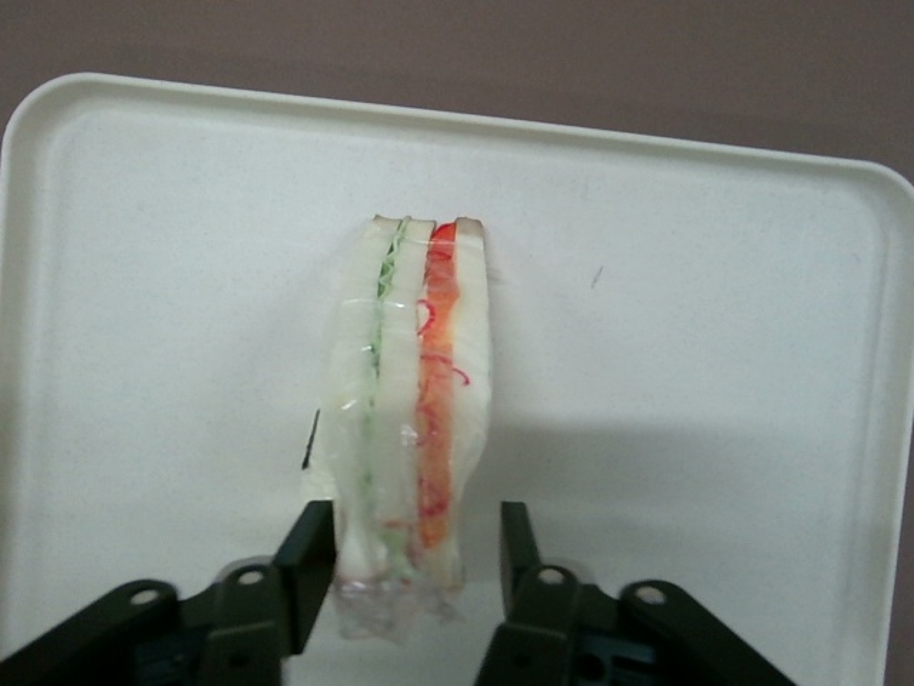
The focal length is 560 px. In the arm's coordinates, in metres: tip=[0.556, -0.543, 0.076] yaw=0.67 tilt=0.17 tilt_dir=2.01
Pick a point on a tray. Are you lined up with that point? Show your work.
Tray: at (703, 303)
Spot straight below the gripper: (419, 527)
Gap right in the picture ~ 0.120 m
Gap up in the picture ~ 0.071 m
Picture right, in the arm's axes = (cos(yaw), sin(yaw)) = (cos(0.67), sin(0.67)) = (0.784, 0.621)
Picture up, in the arm's axes = (-sin(yaw), cos(yaw)) = (-0.621, 0.784)
Move = gap right * picture right + gap up * picture up = 0.120 * (0.784, 0.621) + 0.071 * (-0.621, 0.784) = (0.050, 0.130) m
New position = tip + move = (0.556, -0.543) + (0.050, 0.130) = (0.606, -0.413) m
Length of the move = sqrt(0.050**2 + 0.130**2) = 0.139 m
Lined up (within 0.02 m)? 0.139 >= 0.02, so no
